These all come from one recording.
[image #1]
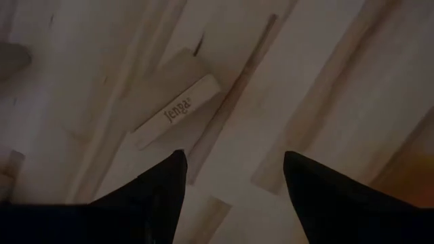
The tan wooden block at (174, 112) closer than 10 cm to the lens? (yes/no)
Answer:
no
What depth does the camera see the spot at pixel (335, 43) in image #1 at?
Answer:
16.4 cm, roughly.
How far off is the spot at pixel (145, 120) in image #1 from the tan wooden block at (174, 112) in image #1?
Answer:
Looks like 2.5 cm.
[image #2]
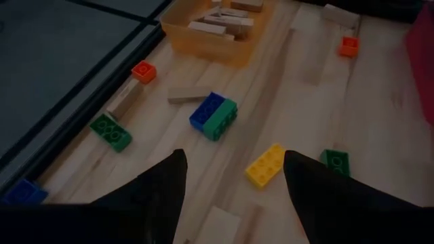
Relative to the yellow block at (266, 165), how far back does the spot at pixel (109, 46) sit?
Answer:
Something like 143.6 cm.
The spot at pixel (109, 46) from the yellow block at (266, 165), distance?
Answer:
I'd say 183.8 cm.
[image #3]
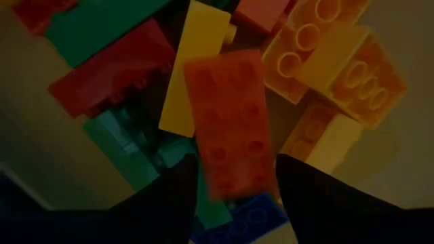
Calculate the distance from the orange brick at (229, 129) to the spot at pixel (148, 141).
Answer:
My estimate is 5.5 cm.
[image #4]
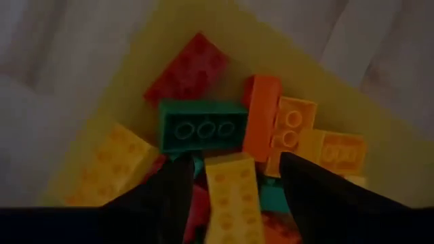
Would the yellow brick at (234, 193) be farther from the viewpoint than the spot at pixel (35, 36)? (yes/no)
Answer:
no
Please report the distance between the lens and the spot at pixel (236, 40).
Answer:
I'd estimate 18.6 cm.
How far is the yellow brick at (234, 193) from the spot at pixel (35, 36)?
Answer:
It's about 19.3 cm.
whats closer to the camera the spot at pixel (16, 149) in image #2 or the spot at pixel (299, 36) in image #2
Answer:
the spot at pixel (299, 36) in image #2
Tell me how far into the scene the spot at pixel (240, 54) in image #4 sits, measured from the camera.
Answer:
I'd estimate 18.8 cm.
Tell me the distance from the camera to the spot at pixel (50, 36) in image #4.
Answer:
It's about 17.1 cm away.
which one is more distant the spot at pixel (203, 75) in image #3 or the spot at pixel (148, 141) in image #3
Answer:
It's the spot at pixel (148, 141) in image #3.
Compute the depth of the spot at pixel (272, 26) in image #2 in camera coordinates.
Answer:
49.8 cm, roughly.
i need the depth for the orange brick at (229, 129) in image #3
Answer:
I'd say 9.4 cm.
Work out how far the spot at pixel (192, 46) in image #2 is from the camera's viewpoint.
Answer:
It's about 43.2 cm away.
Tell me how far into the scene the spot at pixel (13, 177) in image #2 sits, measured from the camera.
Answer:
The camera is 30.3 cm from the spot at pixel (13, 177) in image #2.
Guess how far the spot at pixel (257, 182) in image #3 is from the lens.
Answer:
It's roughly 10.2 cm from the lens.
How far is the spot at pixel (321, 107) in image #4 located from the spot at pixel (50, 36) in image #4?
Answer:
Straight line: 23.5 cm.
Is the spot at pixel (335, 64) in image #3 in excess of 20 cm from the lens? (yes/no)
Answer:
no
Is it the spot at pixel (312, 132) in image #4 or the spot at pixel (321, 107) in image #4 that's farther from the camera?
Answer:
The spot at pixel (321, 107) in image #4, it's more distant.
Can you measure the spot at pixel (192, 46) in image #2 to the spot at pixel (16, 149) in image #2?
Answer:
Somewhere around 145.1 cm.
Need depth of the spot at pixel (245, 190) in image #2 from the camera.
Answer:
About 30.6 cm.
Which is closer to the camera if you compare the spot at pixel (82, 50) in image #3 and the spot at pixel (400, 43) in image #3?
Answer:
Pretty sure it's the spot at pixel (82, 50) in image #3.
